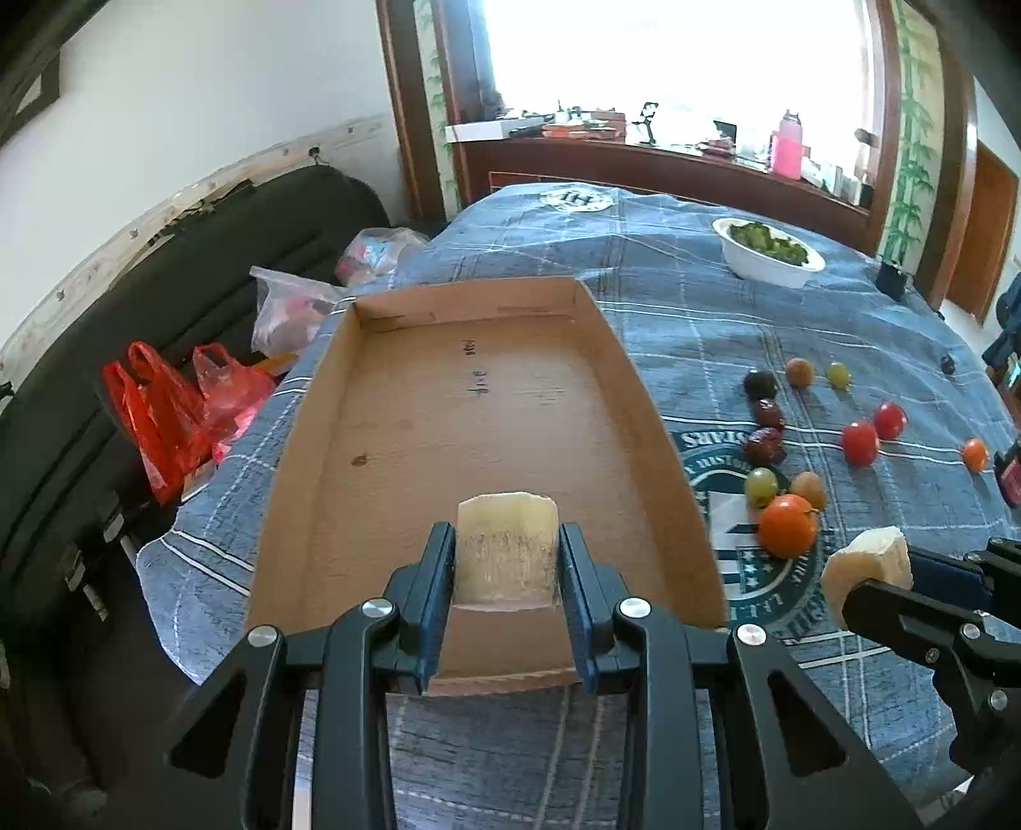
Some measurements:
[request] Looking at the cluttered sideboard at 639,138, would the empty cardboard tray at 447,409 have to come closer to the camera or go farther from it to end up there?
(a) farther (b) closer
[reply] a
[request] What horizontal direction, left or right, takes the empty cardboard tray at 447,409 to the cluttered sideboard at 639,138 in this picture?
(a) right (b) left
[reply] a
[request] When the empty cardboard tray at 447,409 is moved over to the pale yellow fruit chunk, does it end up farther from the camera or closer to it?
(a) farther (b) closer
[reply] b
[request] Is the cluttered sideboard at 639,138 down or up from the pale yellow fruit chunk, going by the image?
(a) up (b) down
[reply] a
